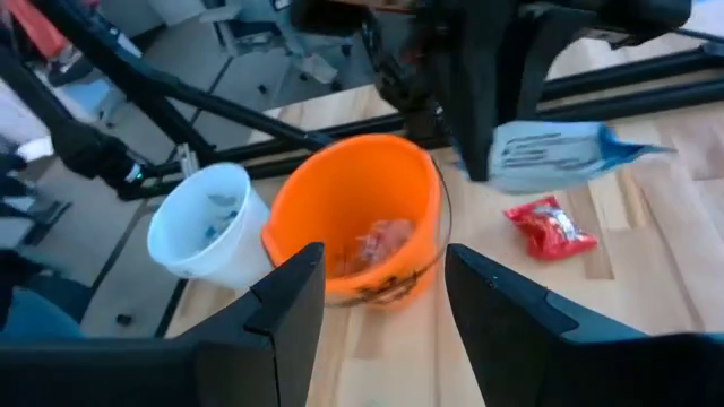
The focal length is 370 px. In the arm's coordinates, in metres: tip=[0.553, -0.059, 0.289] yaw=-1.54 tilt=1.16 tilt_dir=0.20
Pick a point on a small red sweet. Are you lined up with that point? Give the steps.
Small red sweet: pixel (557, 239)
Spot straight below the gripper: below the image
Gap right in the image ≈ 0.100 m
Gap up in the image ≈ 0.158 m
Image right, in the arm's axes = (cos(yaw), sin(yaw)) = (cos(-1.54), sin(-1.54)) = (0.031, -1.000)
Image up, in the arm's axes = (-sin(yaw), cos(yaw)) = (1.000, 0.031)
Move = gap right × image right + gap up × image up = 0.100 × (0.031, -1.000) + 0.158 × (1.000, 0.031) = (0.161, -0.095) m
Target = tip + move = (0.553, -0.059) + (0.161, -0.095) = (0.714, -0.154) m
Distance to move = √(0.161² + (-0.095)²) = 0.187 m
Lined up (within 0.02 m)? 0.187 ≥ 0.02, so no
